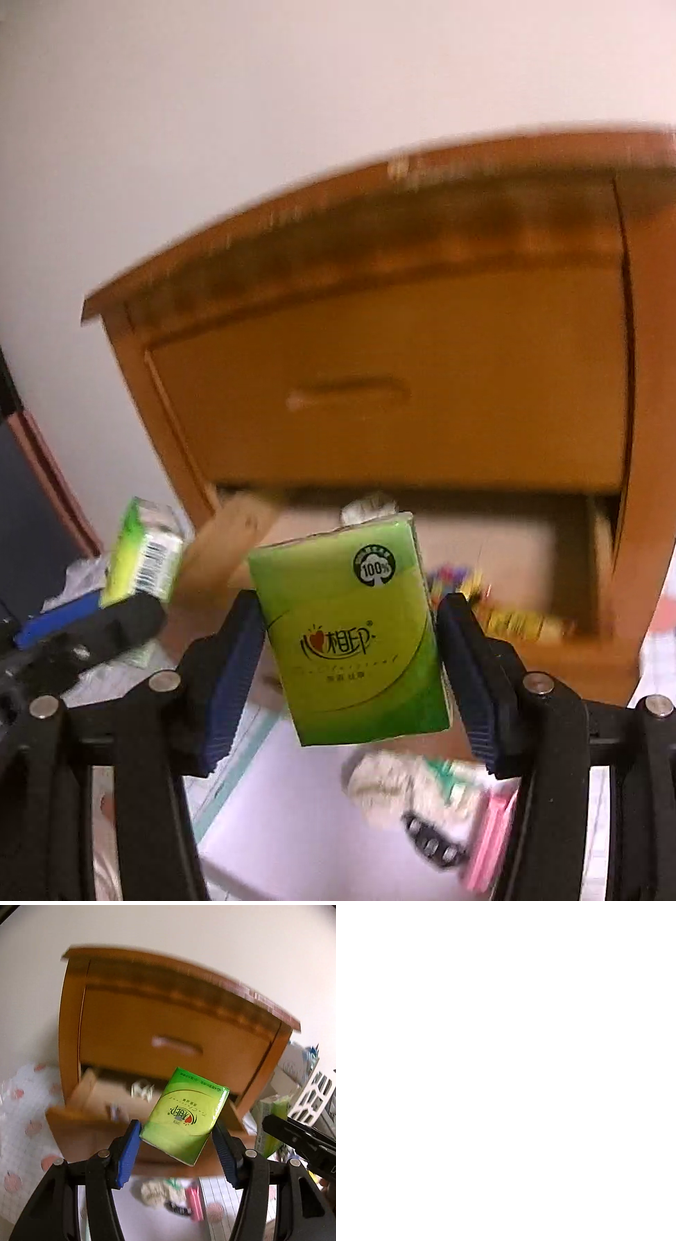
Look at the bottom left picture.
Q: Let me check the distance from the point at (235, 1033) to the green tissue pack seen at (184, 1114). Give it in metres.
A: 0.227 m.
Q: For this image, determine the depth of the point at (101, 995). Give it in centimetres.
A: 22.3 cm.
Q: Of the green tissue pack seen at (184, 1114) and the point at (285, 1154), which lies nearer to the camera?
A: The green tissue pack seen at (184, 1114).
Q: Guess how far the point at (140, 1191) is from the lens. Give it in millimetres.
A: 330 mm.
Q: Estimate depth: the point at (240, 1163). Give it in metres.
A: 0.070 m.
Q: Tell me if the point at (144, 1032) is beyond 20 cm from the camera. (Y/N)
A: Y.
